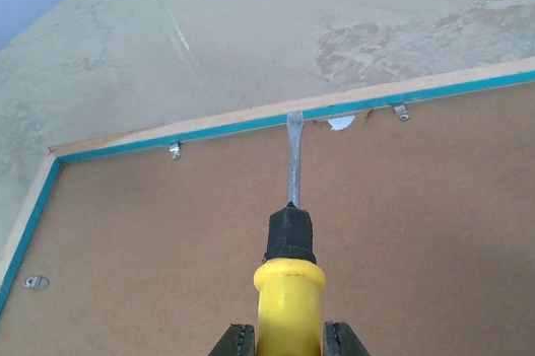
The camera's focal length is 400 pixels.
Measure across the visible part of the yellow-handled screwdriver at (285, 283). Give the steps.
Physical size ≈ 1.9 cm
Endpoints: (254, 283), (324, 283)
Size in pixels = 324 - 254 = 70 px
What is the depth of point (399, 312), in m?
0.216
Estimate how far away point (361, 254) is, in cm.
23.9
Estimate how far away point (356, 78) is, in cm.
33.1
